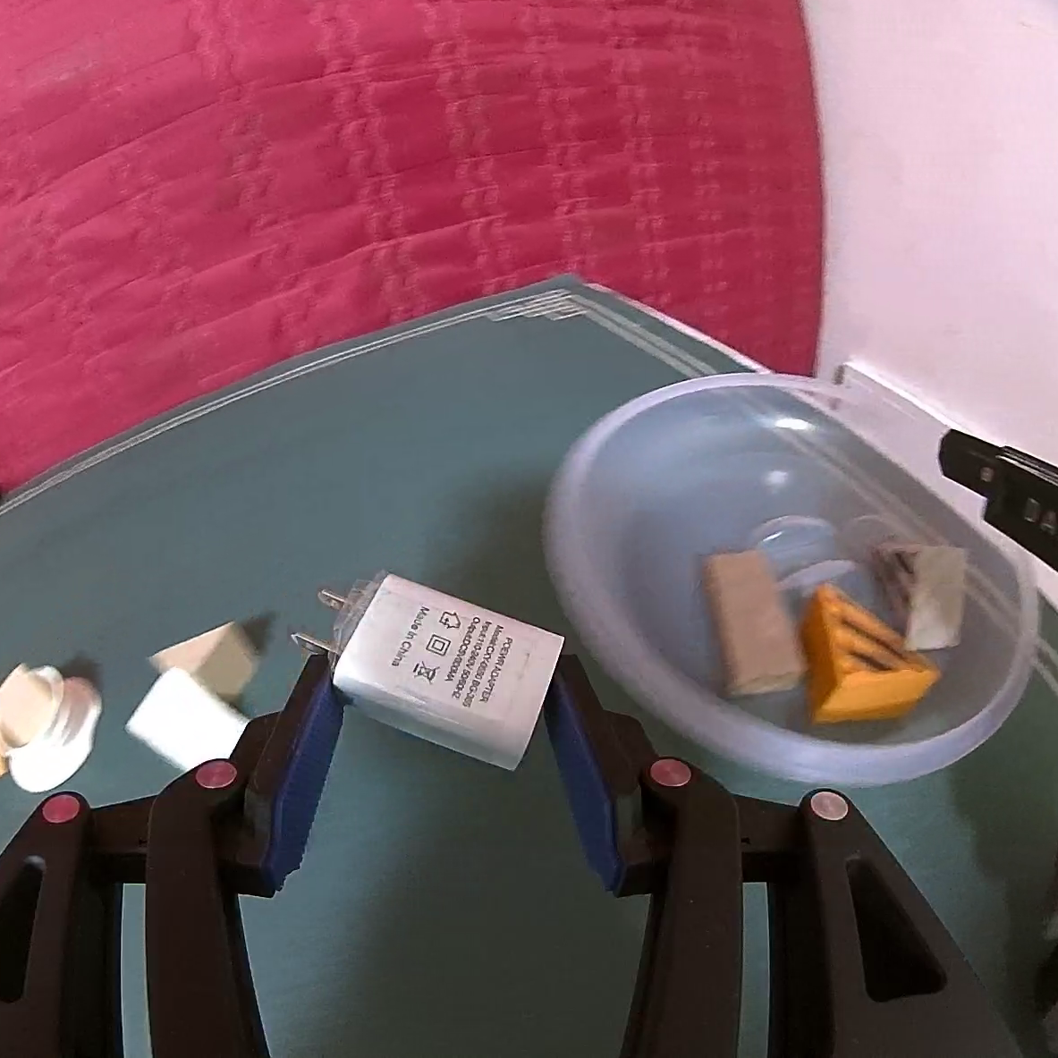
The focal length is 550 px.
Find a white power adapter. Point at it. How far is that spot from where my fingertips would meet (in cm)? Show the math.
Where the fingertips would meet: at (448, 667), depth ≈ 13.1 cm
White power adapter: at (432, 664), depth ≈ 10.9 cm
Forward = object depth - fingertip depth = 10.9 - 13.1 = -2.2 cm
Right of the fingertips ≈ -0.3 cm
Down from the fingertips ≈ -0.6 cm
Distance = sqrt(forward^2 + right^2 + down^2) = sqrt((-2.2)^2 + (-0.3)^2 + (-0.6)^2) = 2.3 cm
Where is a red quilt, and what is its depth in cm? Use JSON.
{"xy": [64, 167], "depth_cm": 31.4}
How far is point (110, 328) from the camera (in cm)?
41.2
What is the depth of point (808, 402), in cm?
25.8
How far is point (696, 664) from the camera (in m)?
0.186
